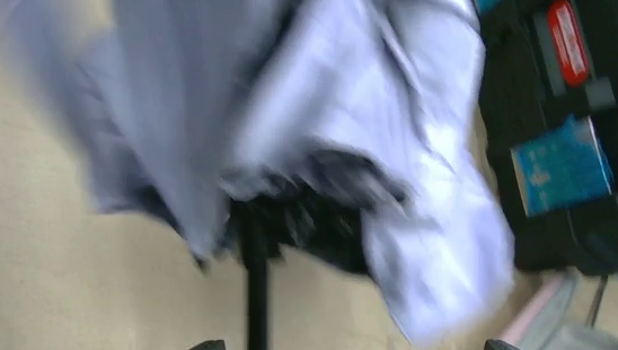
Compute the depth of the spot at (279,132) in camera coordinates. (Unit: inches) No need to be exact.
Somewhere near 4in.
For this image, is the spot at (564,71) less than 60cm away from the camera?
Yes.
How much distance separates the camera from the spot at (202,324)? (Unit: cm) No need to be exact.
Looks like 38cm.
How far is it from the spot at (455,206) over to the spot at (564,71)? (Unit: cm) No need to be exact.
Approximately 38cm.
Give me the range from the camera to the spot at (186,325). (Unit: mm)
Its depth is about 371mm.
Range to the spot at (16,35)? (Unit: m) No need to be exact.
I'd estimate 0.39m.
